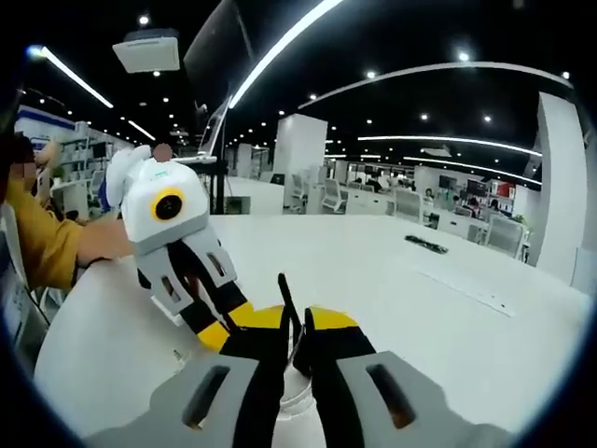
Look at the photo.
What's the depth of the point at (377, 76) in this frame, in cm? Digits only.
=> 227.3
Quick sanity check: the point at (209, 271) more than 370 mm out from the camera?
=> Nope.
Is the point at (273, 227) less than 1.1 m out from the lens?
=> Yep.
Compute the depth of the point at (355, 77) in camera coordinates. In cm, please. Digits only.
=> 261.5
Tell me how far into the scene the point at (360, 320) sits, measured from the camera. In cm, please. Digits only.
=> 20.1
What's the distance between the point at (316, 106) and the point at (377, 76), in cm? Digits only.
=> 212.6
